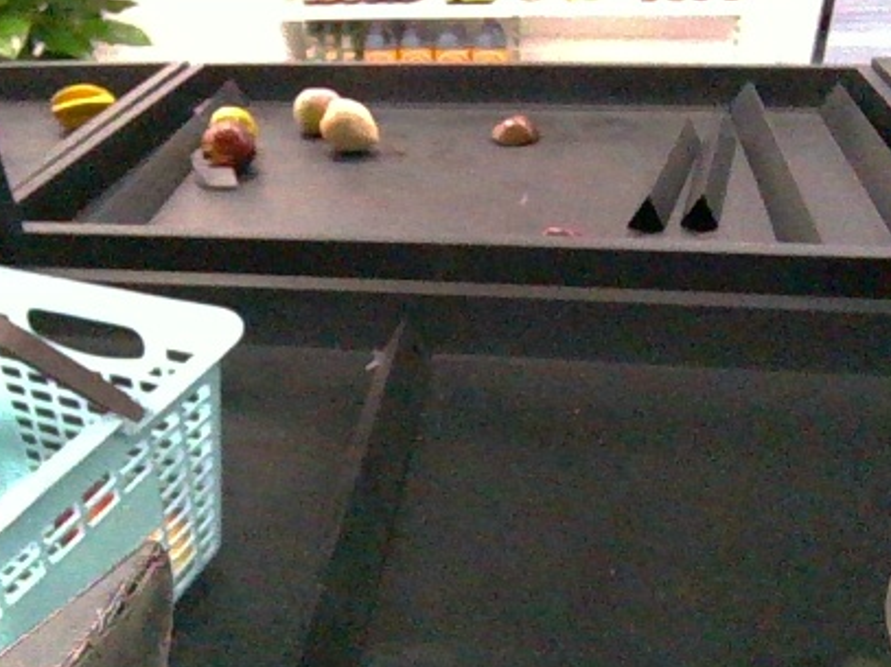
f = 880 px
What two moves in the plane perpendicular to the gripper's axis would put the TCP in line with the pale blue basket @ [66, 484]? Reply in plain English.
To line the gripper up with the pale blue basket @ [66, 484] in its own frame, it should move 20.1 cm left and 18.6 cm down.
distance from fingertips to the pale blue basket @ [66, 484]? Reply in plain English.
From the fingertips, the distance to the pale blue basket comes to 38.2 cm.
